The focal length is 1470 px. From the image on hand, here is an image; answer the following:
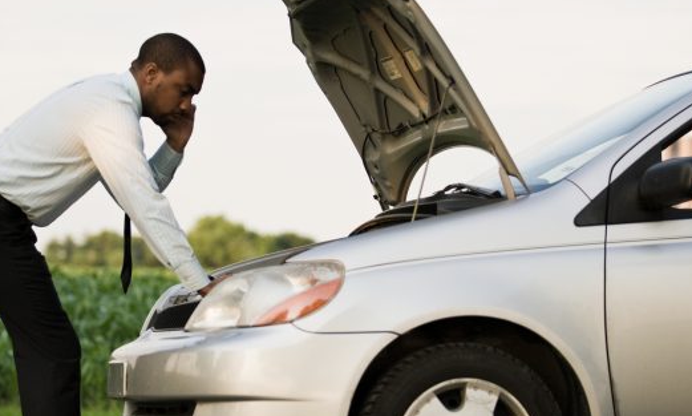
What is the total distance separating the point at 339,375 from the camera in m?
4.99

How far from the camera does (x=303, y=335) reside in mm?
5015

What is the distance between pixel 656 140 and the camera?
537 centimetres

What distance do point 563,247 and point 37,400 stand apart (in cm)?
220

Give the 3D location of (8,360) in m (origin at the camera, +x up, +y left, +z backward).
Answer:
(-1.58, 3.49, -15.14)

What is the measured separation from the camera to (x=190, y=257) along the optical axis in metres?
5.51

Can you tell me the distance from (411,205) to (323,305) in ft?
3.10

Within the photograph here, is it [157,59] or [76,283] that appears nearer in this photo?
[157,59]

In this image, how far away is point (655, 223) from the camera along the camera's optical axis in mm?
5237

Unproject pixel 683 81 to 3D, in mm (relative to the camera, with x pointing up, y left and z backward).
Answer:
(515, -1376, -6054)

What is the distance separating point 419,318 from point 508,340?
1.48 ft

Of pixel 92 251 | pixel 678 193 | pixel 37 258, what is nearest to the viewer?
pixel 678 193

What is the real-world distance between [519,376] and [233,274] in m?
1.14

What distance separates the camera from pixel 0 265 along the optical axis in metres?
5.89

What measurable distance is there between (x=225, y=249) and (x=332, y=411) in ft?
95.1

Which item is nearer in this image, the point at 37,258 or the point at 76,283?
the point at 37,258

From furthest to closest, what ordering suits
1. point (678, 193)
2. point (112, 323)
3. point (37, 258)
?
1. point (112, 323)
2. point (37, 258)
3. point (678, 193)

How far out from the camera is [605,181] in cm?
527

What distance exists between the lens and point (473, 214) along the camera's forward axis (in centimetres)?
526

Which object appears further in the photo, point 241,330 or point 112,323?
point 112,323

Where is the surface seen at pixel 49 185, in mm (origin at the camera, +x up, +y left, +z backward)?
(91, 1194, -5907)

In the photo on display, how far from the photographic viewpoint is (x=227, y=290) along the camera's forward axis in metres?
5.33

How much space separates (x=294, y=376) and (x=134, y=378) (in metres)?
0.74
